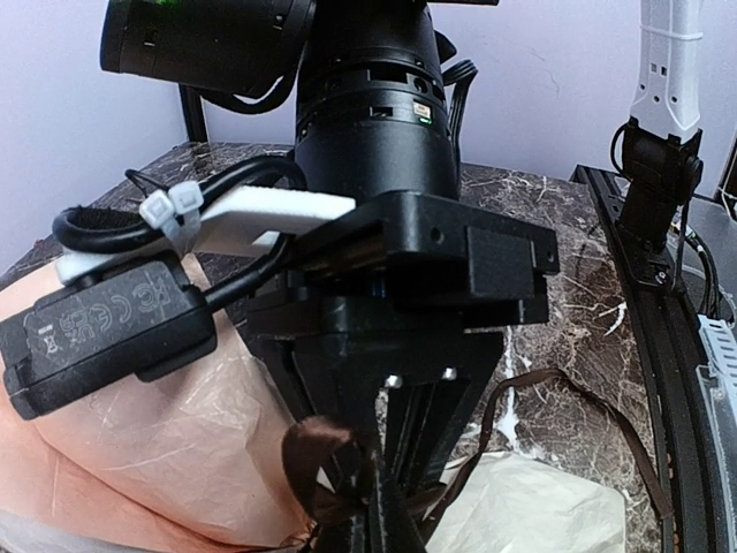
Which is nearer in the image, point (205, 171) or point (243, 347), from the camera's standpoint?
point (243, 347)

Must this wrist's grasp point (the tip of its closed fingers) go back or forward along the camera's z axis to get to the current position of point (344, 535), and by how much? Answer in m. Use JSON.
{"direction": "back", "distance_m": 0.029}

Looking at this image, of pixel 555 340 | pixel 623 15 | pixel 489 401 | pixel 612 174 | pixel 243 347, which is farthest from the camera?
pixel 612 174

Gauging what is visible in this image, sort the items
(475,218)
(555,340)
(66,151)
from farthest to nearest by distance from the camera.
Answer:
1. (66,151)
2. (555,340)
3. (475,218)

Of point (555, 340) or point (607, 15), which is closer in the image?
point (555, 340)

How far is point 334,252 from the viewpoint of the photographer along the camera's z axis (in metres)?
0.097

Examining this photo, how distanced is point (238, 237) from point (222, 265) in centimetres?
28.1

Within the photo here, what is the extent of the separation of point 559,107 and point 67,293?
0.638 meters

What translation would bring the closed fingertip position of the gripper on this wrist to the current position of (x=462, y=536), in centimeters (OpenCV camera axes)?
(3.6, 4.3, 3.0)

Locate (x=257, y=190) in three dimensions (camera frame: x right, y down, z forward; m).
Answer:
(-0.023, -0.020, 0.087)

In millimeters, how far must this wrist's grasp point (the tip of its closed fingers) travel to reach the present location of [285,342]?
51

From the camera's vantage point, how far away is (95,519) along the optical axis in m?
0.106

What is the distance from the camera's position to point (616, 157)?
0.423 metres

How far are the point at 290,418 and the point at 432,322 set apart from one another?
0.078 m

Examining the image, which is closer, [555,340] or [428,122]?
[428,122]

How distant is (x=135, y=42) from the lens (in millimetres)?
86

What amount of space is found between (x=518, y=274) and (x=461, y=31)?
0.556 metres

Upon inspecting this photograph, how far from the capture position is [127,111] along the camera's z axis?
22.25 inches

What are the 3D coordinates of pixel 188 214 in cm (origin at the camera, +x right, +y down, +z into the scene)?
(-3.6, -1.3, 7.7)

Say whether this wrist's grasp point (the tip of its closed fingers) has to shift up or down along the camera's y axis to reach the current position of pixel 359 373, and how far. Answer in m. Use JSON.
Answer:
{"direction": "up", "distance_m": 0.031}

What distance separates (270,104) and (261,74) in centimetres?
2.5

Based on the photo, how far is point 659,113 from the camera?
26.9 centimetres

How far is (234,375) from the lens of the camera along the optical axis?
137mm

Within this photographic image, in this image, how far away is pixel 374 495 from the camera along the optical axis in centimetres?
7.5

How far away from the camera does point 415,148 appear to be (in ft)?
0.364

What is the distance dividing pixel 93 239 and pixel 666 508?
0.995ft

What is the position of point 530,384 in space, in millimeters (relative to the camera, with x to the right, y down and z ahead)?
(120, 74, 252)
